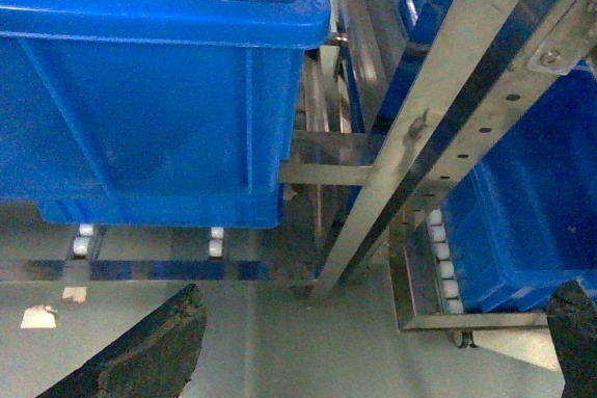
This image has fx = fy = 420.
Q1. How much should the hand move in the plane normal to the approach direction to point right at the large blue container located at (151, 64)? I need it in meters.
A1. left by 0.10; up by 0.03

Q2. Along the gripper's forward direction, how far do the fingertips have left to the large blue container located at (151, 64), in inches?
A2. 5

